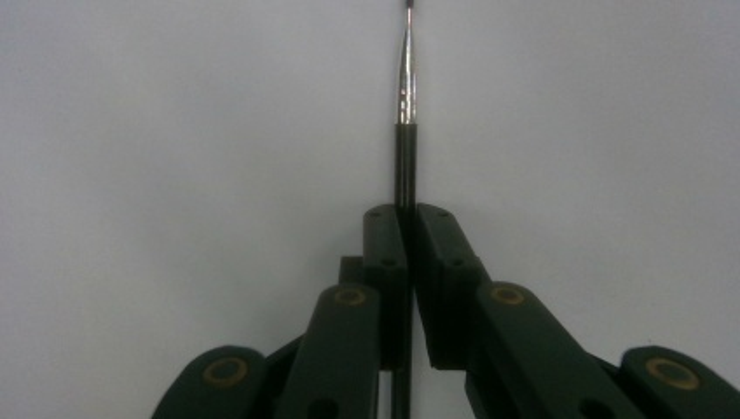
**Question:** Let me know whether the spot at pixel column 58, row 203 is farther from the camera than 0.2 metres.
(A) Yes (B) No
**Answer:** (B) No

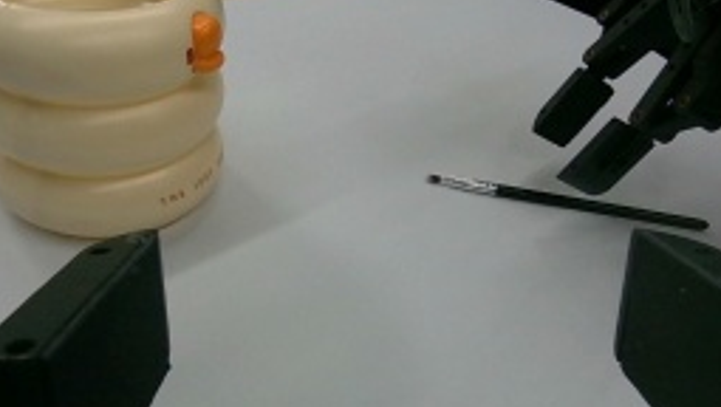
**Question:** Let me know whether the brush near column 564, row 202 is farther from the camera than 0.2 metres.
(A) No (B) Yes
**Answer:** (B) Yes

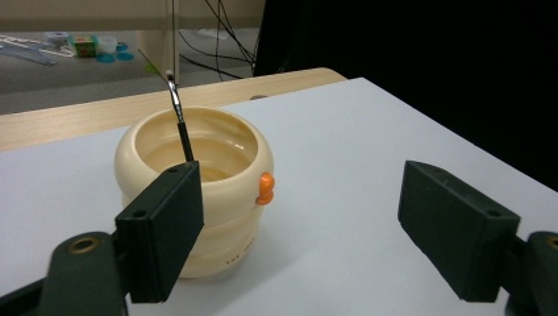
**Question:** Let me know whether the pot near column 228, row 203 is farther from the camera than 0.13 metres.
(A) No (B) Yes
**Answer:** (B) Yes

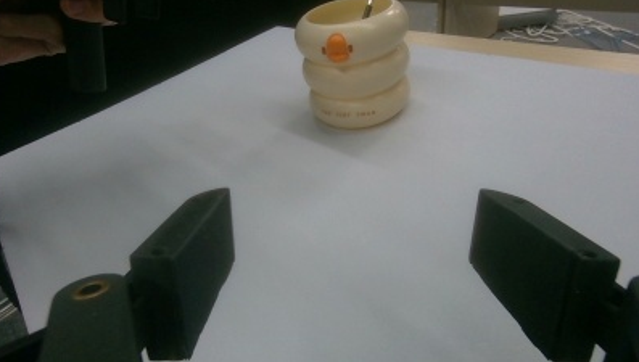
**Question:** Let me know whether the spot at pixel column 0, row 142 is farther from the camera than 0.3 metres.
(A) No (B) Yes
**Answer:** (B) Yes

